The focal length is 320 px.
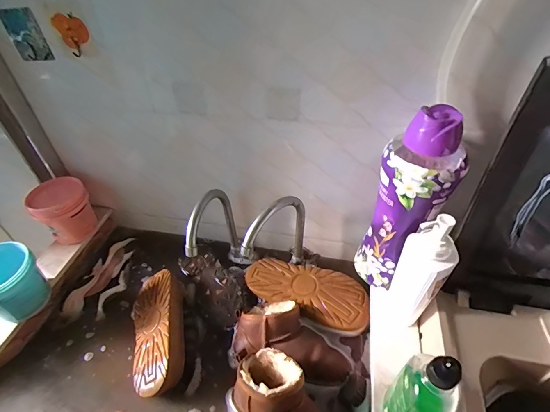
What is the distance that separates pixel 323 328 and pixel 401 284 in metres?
0.198

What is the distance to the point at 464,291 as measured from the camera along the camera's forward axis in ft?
1.893

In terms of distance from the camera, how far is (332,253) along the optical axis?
77.1 centimetres

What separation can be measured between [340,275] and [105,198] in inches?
24.24

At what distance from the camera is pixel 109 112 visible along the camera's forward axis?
762 millimetres

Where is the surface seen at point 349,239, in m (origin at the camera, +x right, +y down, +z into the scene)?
(0.165, 0.075, 0.740)

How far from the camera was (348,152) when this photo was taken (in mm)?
571

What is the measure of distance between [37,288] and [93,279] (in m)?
0.137

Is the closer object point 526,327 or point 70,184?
point 526,327

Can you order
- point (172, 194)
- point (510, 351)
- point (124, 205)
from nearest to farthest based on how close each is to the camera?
point (510, 351) < point (124, 205) < point (172, 194)

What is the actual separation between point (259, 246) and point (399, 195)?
405 mm

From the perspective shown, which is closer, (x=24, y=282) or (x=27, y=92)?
(x=24, y=282)

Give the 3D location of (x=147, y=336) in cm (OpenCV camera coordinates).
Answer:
(-25.2, 25.7, 61.4)

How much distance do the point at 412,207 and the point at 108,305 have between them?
0.660 meters

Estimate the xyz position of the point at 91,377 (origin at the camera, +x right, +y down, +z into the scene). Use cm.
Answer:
(-35.3, 33.0, 59.2)

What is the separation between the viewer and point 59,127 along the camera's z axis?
0.777 metres

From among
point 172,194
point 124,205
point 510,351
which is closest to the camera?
point 510,351

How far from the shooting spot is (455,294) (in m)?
0.578

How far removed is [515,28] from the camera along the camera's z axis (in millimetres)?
423

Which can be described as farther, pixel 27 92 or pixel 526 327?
pixel 27 92

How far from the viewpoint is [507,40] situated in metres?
0.433

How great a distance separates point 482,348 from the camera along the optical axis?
1.707ft

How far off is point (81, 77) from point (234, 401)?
2.242 feet
